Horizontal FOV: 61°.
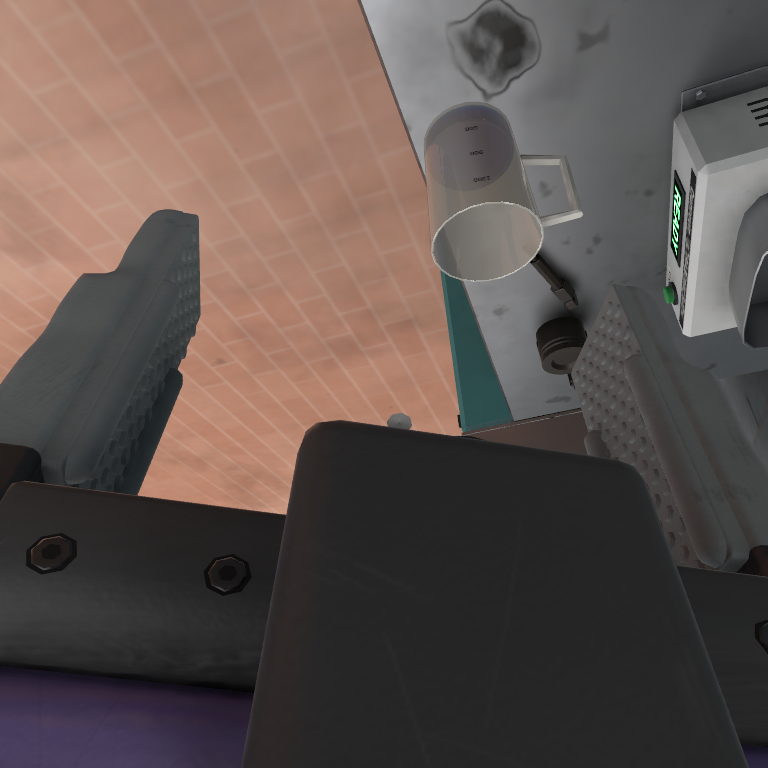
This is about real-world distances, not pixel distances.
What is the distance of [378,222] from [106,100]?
0.833 meters

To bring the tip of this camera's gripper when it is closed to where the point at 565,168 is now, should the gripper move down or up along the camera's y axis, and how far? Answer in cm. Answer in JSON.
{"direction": "up", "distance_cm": 22.0}

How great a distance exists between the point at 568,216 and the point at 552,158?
90 mm

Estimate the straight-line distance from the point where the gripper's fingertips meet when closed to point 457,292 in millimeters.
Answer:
1845

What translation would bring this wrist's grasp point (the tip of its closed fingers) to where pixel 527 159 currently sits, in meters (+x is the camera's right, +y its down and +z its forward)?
(0.160, -0.237, 0.588)

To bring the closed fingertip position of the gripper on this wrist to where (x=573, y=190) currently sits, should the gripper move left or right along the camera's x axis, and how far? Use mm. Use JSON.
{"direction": "right", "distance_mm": 202}

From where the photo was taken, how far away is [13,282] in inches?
87.28

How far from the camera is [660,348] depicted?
133mm

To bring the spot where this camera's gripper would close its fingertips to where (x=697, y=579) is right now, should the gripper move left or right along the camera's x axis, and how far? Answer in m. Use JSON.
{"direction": "right", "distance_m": 0.033}

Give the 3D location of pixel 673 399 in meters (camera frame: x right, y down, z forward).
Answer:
(0.054, 0.003, 0.121)

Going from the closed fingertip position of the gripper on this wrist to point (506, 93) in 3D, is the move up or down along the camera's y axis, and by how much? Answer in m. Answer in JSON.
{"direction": "up", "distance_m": 0.306}

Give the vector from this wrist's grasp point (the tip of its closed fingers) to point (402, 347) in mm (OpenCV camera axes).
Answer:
(72, -130, 2518)

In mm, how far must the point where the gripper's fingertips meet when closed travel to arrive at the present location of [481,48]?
631

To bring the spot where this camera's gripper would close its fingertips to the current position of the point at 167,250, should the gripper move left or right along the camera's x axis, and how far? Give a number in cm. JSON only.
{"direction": "left", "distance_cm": 4.7}

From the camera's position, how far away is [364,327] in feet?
8.348

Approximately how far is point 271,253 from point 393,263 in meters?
0.415

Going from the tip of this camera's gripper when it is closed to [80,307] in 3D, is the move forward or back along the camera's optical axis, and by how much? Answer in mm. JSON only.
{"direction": "back", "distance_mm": 46}

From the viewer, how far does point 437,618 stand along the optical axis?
4.4 cm

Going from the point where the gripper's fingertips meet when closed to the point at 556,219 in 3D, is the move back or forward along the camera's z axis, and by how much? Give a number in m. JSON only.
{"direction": "forward", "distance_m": 0.536}

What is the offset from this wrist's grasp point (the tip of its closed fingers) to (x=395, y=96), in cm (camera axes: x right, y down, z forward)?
(0.9, -30.1, 57.1)
